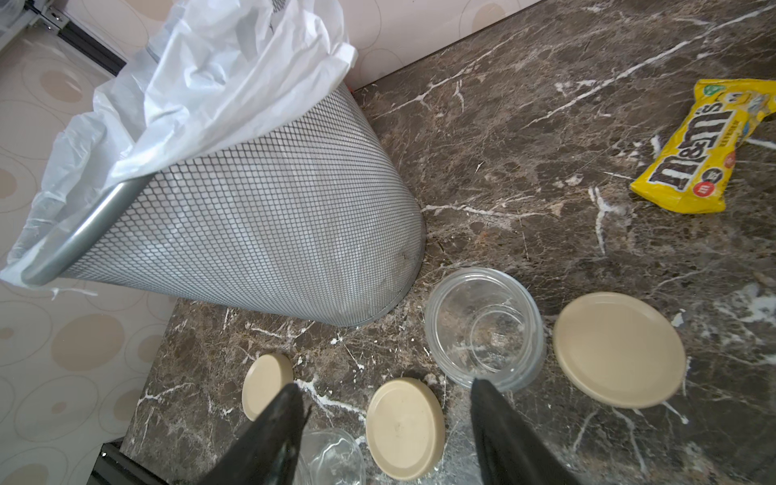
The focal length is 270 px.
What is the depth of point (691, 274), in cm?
22.2
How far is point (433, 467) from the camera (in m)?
0.26
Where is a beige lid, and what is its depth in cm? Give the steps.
Position in the image: (618, 344)
Edges: (597, 399), (642, 301)
Size in the image = √((642 - 597)² + (399 - 301)²) = 108 px
True size ≈ 8.1 cm
Depth = focal length · true size / size in the image = 270 · 8.1 / 108 = 20.2 cm
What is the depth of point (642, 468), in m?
0.20
